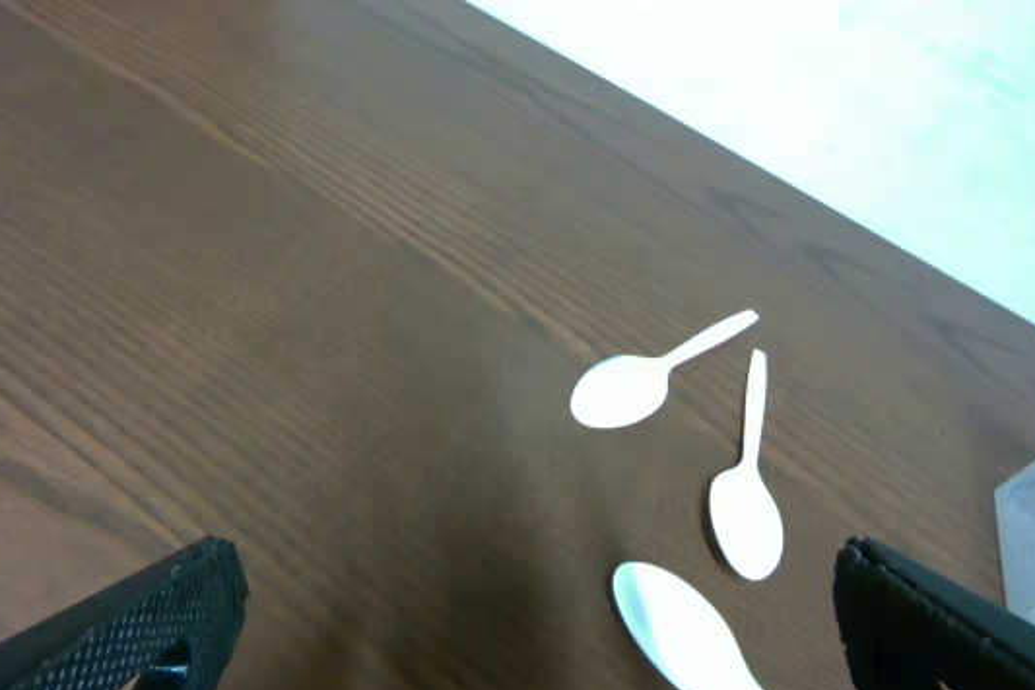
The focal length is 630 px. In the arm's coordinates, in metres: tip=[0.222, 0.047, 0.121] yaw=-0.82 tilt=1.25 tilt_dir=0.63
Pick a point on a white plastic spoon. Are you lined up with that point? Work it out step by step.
White plastic spoon: at (680, 632)
Spot straight below the gripper: below the picture
Offset right in the picture ≈ 0.105 m
Offset up in the picture ≈ 0.046 m
Picture right, in the arm's axes = (cos(yaw), sin(yaw)) = (cos(-0.82), sin(-0.82)) = (0.682, -0.731)
Picture up, in the arm's axes = (-sin(yaw), cos(yaw)) = (0.731, 0.682)
Move = offset right × picture right + offset up × picture up = 0.105 × (0.682, -0.731) + 0.046 × (0.731, 0.682) = (0.105, -0.045) m
New position = tip + move = (0.222, 0.047) + (0.105, -0.045) = (0.327, 0.002) m
Distance to move = √(0.105² + (-0.045)²) = 0.114 m
Lined up (within 0.02 m)? 0.114 ≥ 0.02, so no
